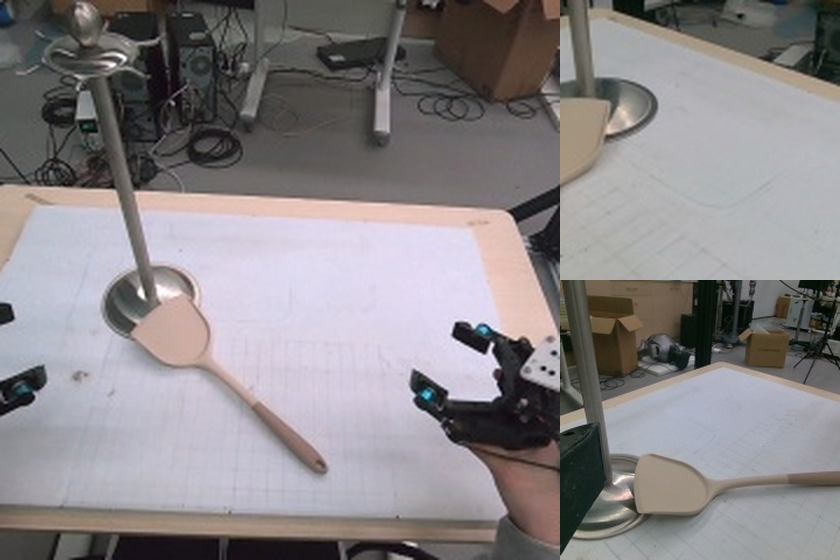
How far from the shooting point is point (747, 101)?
543 millimetres

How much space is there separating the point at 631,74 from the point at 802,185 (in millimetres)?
278

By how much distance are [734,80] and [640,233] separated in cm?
27.6

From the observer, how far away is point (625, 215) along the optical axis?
1.246 ft

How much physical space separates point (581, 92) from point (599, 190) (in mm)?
143

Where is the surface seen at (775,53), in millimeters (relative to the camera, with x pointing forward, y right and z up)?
(2407, 356, 419)

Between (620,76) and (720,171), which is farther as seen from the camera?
(620,76)

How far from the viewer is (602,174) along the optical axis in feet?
1.39

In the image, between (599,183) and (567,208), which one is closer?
(567,208)

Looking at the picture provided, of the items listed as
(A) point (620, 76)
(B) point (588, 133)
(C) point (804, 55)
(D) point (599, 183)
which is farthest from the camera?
(C) point (804, 55)

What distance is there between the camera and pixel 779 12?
2.95 metres

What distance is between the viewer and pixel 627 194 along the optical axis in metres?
0.40

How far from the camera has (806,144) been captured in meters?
0.47

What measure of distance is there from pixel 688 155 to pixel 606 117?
8.5 centimetres

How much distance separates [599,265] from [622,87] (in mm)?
262

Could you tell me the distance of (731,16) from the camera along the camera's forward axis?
2851 millimetres

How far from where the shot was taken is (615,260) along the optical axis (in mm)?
341

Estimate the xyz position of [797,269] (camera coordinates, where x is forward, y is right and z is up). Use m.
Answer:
(0.338, 0.063, -0.085)

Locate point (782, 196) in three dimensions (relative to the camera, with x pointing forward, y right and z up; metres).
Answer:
(0.404, 0.064, -0.045)

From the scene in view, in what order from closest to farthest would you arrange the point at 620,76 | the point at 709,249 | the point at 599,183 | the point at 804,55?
the point at 709,249, the point at 599,183, the point at 620,76, the point at 804,55

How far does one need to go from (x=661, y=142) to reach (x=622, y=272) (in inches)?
6.40

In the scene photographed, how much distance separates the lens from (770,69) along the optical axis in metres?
0.61
